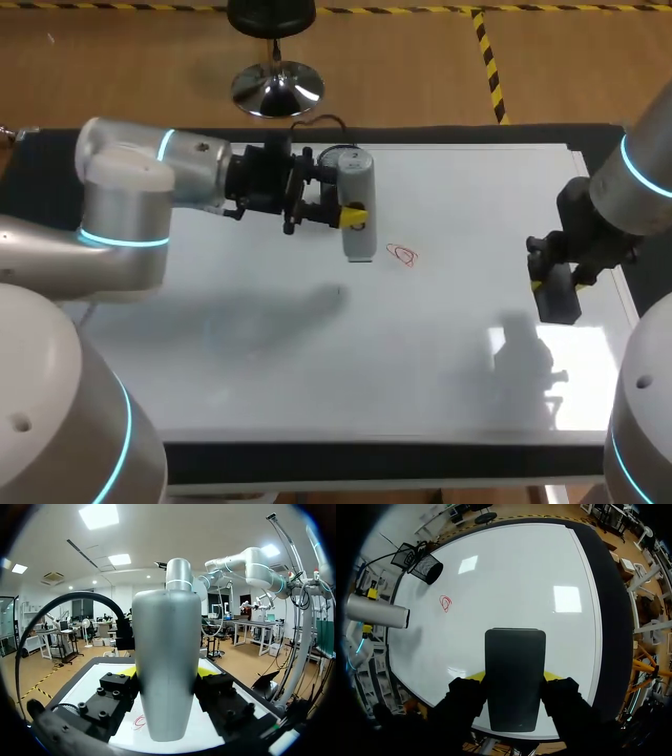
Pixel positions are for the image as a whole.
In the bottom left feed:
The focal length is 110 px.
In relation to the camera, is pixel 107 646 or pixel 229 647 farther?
pixel 107 646

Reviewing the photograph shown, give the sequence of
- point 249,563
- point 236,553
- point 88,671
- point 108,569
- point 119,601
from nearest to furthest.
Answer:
point 249,563 < point 88,671 < point 236,553 < point 108,569 < point 119,601

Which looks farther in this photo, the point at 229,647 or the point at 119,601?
the point at 119,601

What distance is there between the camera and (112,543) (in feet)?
5.63

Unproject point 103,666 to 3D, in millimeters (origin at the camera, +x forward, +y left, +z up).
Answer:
(463, 321, -197)

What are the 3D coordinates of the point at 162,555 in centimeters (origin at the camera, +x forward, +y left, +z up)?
(264.3, 13.6, 200.3)

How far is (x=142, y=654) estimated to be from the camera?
79 millimetres

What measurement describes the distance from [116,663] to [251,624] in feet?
10.11

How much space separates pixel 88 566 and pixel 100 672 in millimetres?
3599

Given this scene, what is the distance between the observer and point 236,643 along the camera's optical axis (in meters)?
2.88

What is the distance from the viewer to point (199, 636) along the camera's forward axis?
8.4 cm

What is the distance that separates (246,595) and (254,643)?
322.8 cm

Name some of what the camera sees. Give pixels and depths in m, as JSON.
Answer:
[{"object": "probe", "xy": [166, 661], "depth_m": 0.074}]

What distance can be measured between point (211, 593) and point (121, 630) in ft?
18.81

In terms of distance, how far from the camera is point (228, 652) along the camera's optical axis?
8.222ft

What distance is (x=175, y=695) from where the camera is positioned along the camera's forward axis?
7.7cm

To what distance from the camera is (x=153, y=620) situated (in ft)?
0.24

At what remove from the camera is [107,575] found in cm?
345.8
